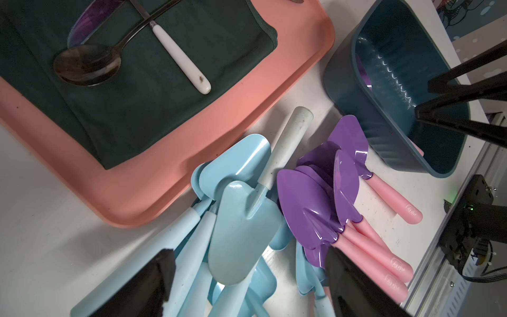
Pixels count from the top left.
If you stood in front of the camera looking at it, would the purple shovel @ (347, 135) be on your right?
no
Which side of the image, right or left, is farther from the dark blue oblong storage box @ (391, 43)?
left
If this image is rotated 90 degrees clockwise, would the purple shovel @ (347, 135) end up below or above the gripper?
below
